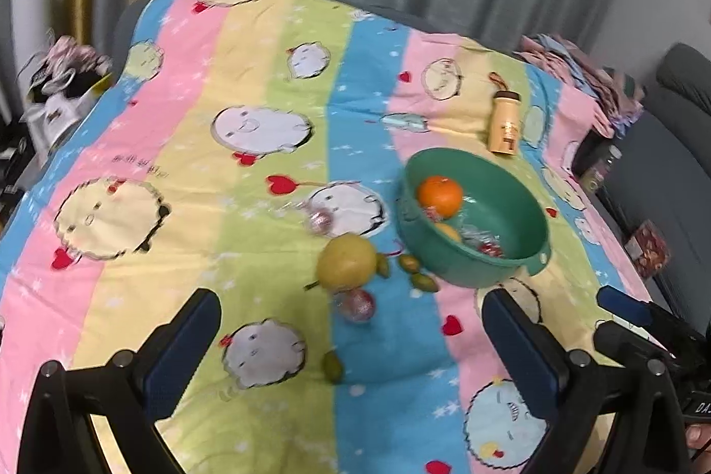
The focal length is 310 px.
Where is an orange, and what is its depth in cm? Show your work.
Location: (440, 194)
Edges: (420, 183), (459, 206)
Apparent size = √((459 - 420)² + (206 - 183)²) = 45 px
Actual size ≈ 6.2 cm
Distance = focal length × actual size / apparent size = 310 × 6.2 / 45 = 42.7 cm
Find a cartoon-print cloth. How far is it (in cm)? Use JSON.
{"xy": [250, 102], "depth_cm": 54.4}
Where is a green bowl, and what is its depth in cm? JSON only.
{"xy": [500, 205], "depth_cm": 43.6}
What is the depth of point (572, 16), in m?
0.97
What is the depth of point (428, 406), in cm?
22.7
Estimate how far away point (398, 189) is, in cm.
45.3
